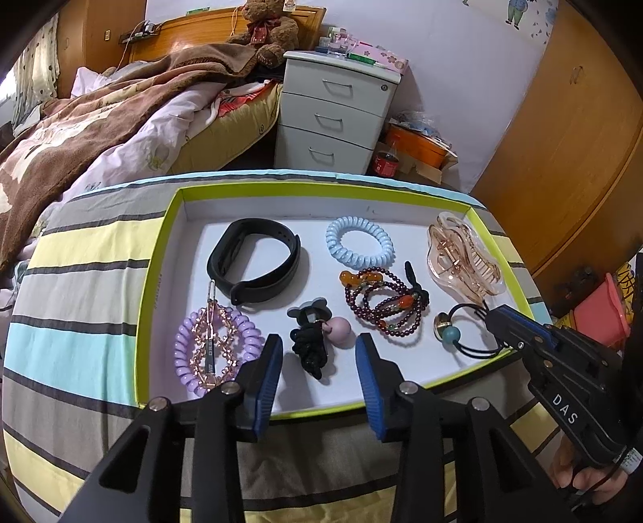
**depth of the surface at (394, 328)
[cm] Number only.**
15.4

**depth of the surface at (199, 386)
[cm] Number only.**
11.0

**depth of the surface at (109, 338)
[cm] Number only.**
11.4

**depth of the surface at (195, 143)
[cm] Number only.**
52.3

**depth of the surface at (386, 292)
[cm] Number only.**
17.4

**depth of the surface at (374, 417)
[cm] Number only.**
7.5

